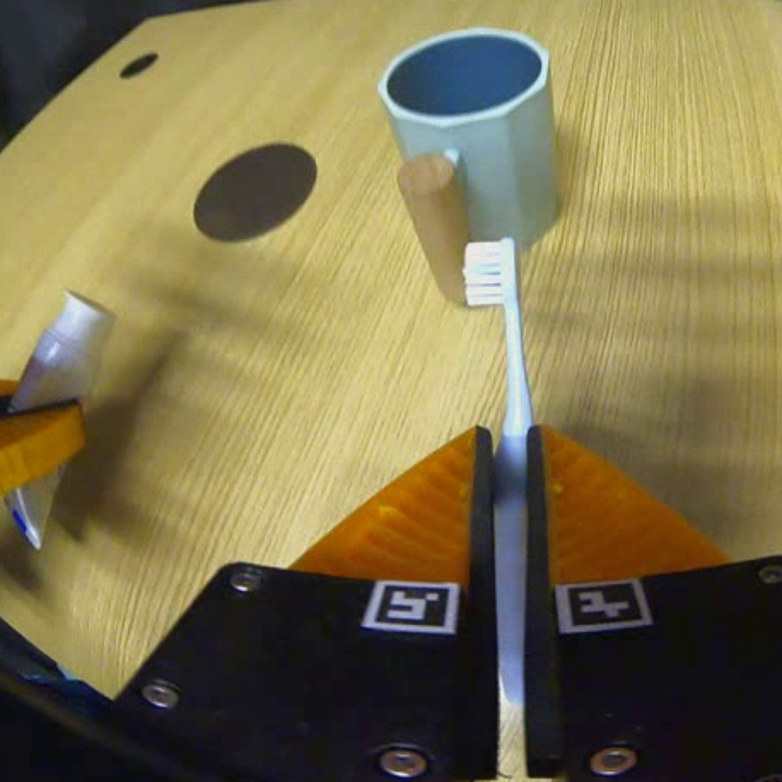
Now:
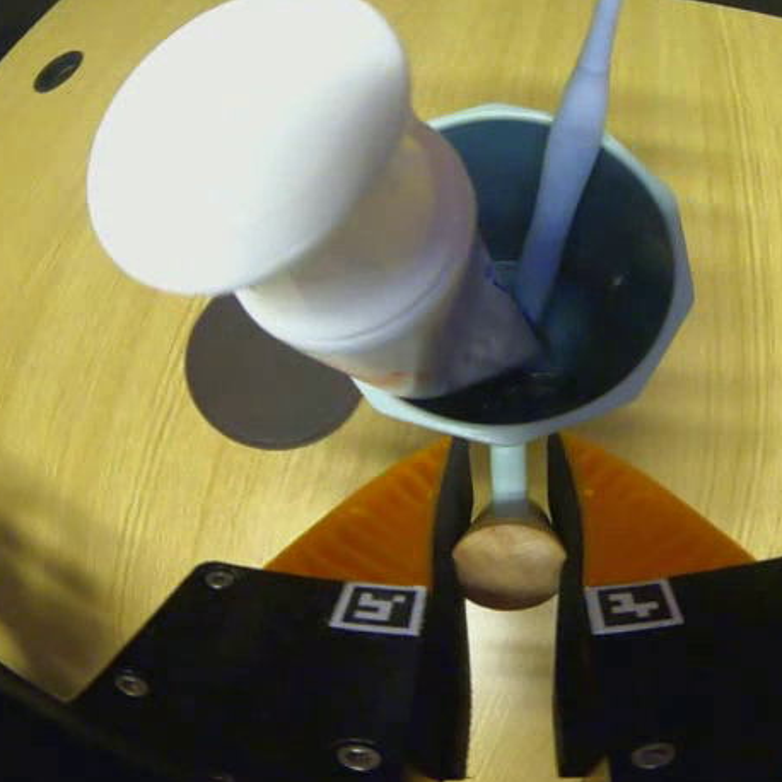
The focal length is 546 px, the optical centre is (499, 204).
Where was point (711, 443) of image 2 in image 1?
[579, 216]
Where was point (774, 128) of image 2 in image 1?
[651, 56]
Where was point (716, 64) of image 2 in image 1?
[615, 25]
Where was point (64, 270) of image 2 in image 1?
[160, 162]
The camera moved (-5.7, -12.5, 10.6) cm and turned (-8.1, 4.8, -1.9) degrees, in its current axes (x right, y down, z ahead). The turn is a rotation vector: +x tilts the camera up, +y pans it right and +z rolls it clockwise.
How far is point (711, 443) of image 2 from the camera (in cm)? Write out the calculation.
In image 1: (579, 216)
Lens distortion: too large to triangulate
Depth by eye ≈ 16.5 cm
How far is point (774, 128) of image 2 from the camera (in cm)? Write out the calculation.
In image 1: (651, 56)
Lens distortion: too large to triangulate
Depth by eye ≈ 25.2 cm
